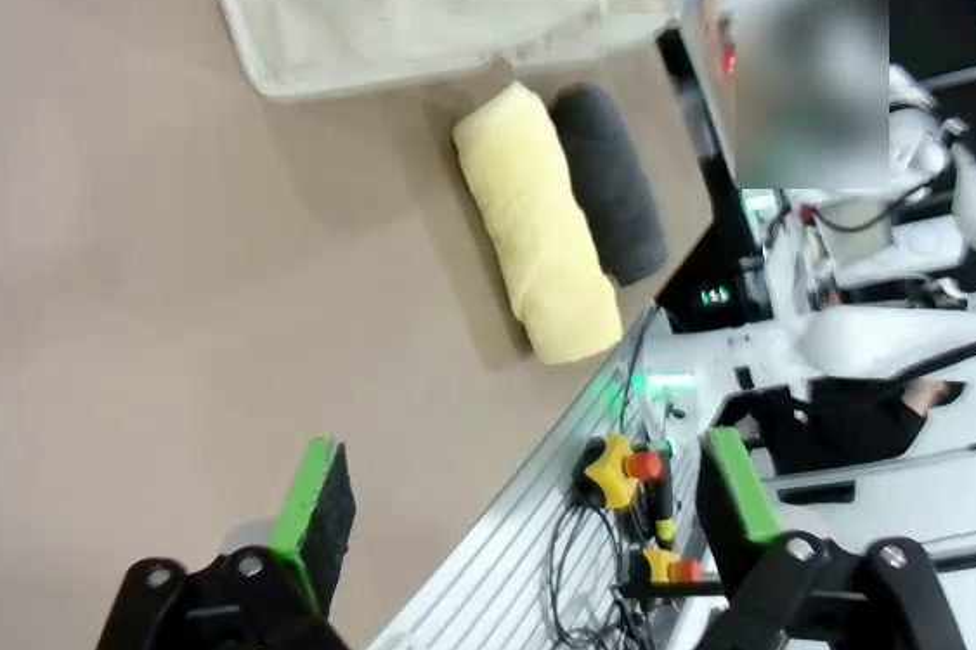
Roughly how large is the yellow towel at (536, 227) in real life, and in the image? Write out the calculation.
Physical size: about 21.0 cm
Edge pixels: (490, 103), (584, 357)
Size in pixels = sqrt((584 - 490)^2 + (357 - 103)^2) = 271 px
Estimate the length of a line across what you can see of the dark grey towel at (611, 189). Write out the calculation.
Physical size: about 20.5 cm
Edge pixels: (573, 87), (645, 277)
Size in pixels = sqrt((645 - 573)^2 + (277 - 87)^2) = 203 px
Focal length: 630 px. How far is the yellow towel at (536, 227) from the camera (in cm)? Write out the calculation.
Depth = focal length * physical size / size in pixels = 630 * 21.0 / 271 = 48.8 cm
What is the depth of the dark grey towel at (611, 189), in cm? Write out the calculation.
Depth = focal length * physical size / size in pixels = 630 * 20.5 / 203 = 63.6 cm
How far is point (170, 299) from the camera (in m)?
0.279
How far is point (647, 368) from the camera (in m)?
1.044
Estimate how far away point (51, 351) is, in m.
0.221
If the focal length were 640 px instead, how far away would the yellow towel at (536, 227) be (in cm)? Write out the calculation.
Depth = focal length * physical size / size in pixels = 640 * 21.0 / 271 = 49.6 cm
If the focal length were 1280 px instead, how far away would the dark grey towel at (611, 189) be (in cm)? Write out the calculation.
Depth = focal length * physical size / size in pixels = 1280 * 20.5 / 203 = 129.3 cm
